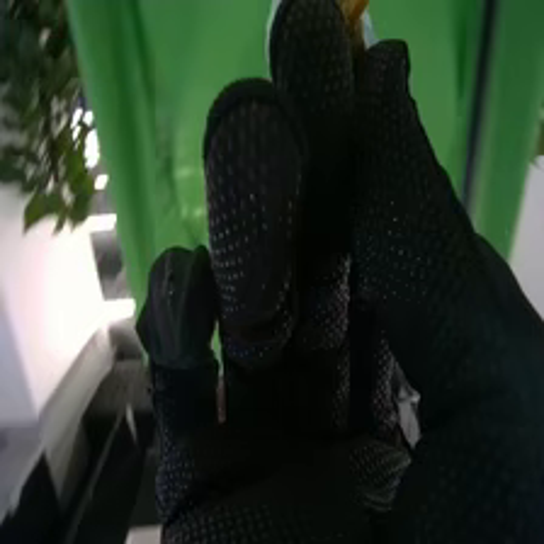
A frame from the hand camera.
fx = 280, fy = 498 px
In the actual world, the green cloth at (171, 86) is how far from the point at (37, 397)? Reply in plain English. Somewhere around 7.9 ft.
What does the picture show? A close-up of black, dotted glove-like fingers in front of a bright green surface, with leaves at the upper left.
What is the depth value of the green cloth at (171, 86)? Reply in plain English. It's roughly 3.7 ft from the lens.
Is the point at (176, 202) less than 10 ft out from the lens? Yes
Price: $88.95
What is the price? $88.95
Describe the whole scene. Black, textured glove-like fingers fill the middle of the view, with a small bit of something orange and white at their tips. Behind them is a large bright green surface. Green leaves hang at the upper left, above a blurry area with bright white patches and dark shapes.
